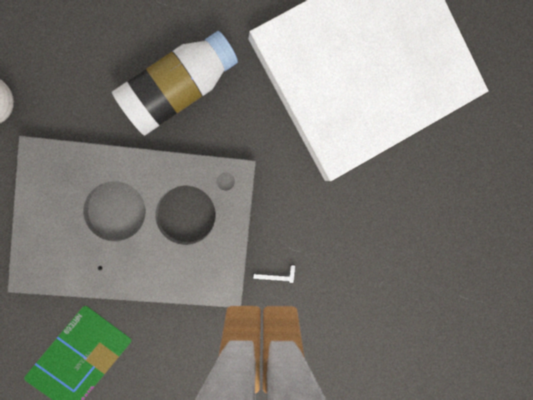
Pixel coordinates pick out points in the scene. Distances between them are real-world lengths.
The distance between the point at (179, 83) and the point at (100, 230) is 15 centimeters.
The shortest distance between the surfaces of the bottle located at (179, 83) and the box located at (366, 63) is 2 centimeters.
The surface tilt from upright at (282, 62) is 90 deg.
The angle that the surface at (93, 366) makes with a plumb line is 90 deg.
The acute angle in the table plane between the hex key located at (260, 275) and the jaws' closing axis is 5 deg.
